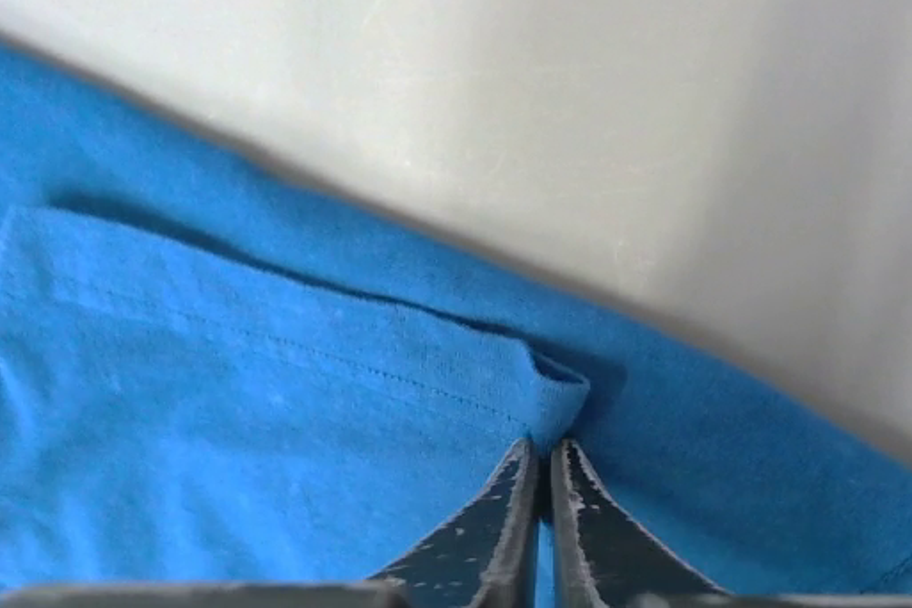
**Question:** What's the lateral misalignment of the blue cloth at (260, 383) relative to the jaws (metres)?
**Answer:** 0.070 m to the left.

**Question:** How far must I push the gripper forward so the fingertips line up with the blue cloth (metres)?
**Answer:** 0.024 m.

